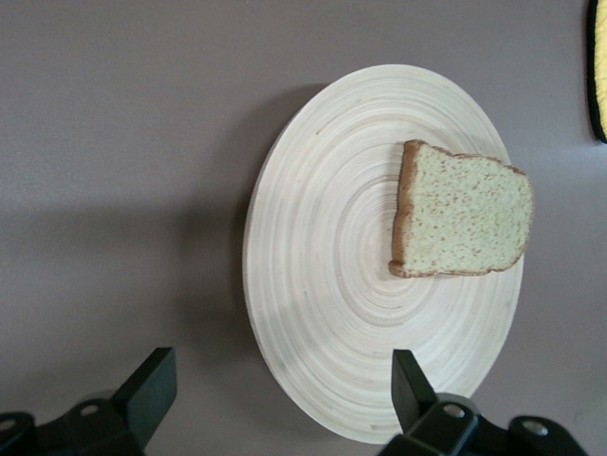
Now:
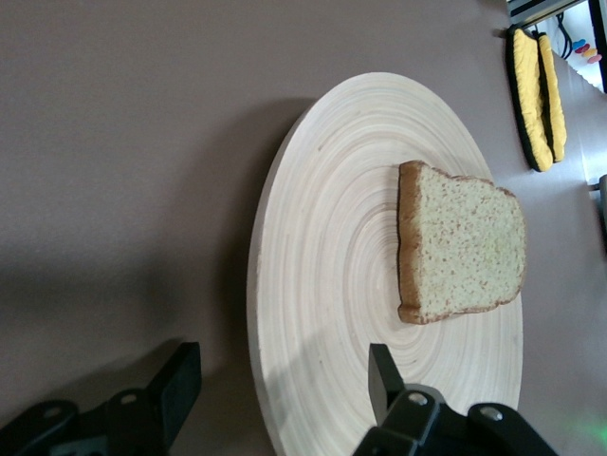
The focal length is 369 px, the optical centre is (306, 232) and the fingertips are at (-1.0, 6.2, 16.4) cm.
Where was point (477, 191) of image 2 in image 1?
[481, 168]
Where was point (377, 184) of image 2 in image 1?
[378, 159]
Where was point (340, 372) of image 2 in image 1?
[322, 302]
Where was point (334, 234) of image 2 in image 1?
[330, 199]
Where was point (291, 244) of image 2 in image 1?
[285, 206]
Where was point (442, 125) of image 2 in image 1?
[454, 106]
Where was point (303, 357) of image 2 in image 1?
[288, 287]
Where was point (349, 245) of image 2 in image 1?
[344, 208]
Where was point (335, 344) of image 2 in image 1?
[321, 282]
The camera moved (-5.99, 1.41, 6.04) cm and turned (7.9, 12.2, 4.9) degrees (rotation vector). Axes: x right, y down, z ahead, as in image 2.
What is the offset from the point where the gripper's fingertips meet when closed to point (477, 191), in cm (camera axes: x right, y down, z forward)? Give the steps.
Same point in image 1: (481, 168)
Lens distortion: small
With the camera's turn undone = (481, 168) rotated by (-7.9, -12.2, -4.9) degrees = (387, 212)
Disparity in x = 387 - 477 = -90 px
Pixels from centre = 387 - 306 = 81 px
Depth = (focal length * move right - pixels from centre * move ahead) / disparity = (369 * (-5.99) - 81 * 6.04) / (-90) = (-2210.31 - 489.24) / (-90) = -2699.55 / (-90) = 30.0 cm
Right of the camera = (x - centre x) * depth / focal length = (477 - 306) * 30.0 / 369 = 13.9 cm
Down from the camera = (y - centre y) * depth / focal length = (191 - 232) * 30.0 / 369 = -3.3 cm
Offset = (right, down, depth) - fingertips = (13.9, -3.3, 30.0) - (-1.0, 6.2, 16.4) = (14.9, -9.5, 13.6) cm
Would the fingertips close on that exact spot? no
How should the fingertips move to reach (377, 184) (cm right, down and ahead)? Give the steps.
Same point in image 1: (378, 159)
Lens distortion: small
With the camera's turn undone = (378, 159) rotated by (-7.9, -12.2, -4.9) degrees = (294, 209)
Disparity in x = 294 - 377 = -83 px
Pixels from centre = 294 - 306 = -12 px
Depth = (focal length * move right - pixels from centre * move ahead) / disparity = (369 * (-5.99) - (-12) * 6.04) / (-83) = (-2210.31 - (-72.48)) / (-83) = -2137.83 / (-83) = 25.8 cm
Right of the camera = (x - centre x) * depth / focal length = (377 - 306) * 25.8 / 369 = 5.0 cm
Down from the camera = (y - centre y) * depth / focal length = (184 - 232) * 25.8 / 369 = -3.4 cm
Offset = (right, down, depth) - fingertips = (5.0, -3.4, 25.8) - (-1.0, 6.2, 16.4) = (6.0, -9.6, 9.4) cm
Would the fingertips close on that exact spot? no
